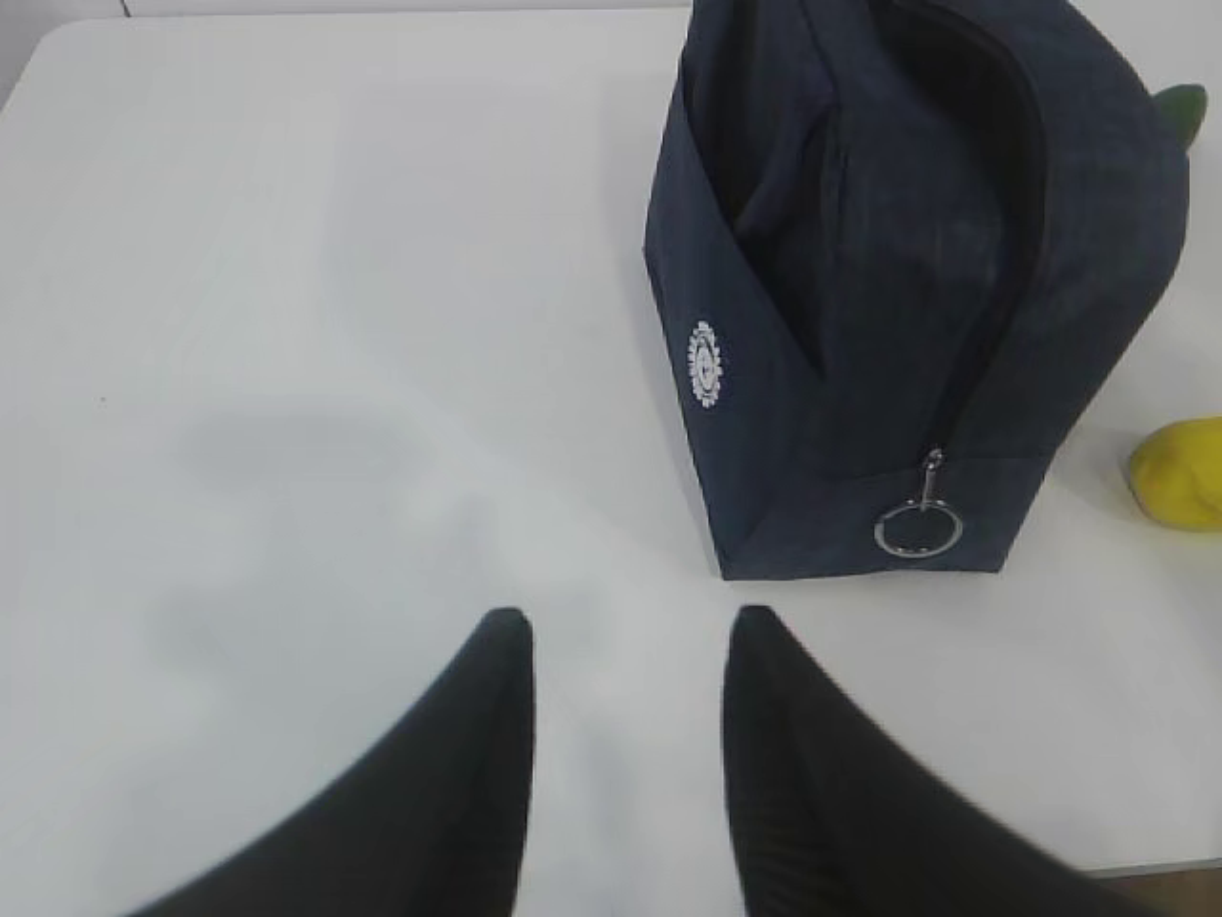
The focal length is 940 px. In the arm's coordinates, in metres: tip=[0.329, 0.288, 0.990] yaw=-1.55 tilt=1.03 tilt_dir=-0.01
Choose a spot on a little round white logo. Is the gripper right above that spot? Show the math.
Little round white logo: at (707, 362)
Where the gripper would land: below the picture
Error right in the picture ≈ 0.041 m
Error up in the picture ≈ 0.192 m
Picture right, in the arm's axes = (cos(yaw), sin(yaw)) = (cos(-1.55), sin(-1.55)) = (0.021, -1.000)
Picture up, in the arm's axes = (-sin(yaw), cos(yaw)) = (1.000, 0.021)
Move = error right · picture right + error up · picture up = 0.041 · (0.021, -1.000) + 0.192 · (1.000, 0.021) = (0.193, -0.037) m
Goal = tip + move = (0.329, 0.288) + (0.193, -0.037) = (0.522, 0.251) m
Distance to move = √(0.193² + (-0.037)²) = 0.197 m
Lined up (within 0.02 m)? 0.197 ≥ 0.02, so no
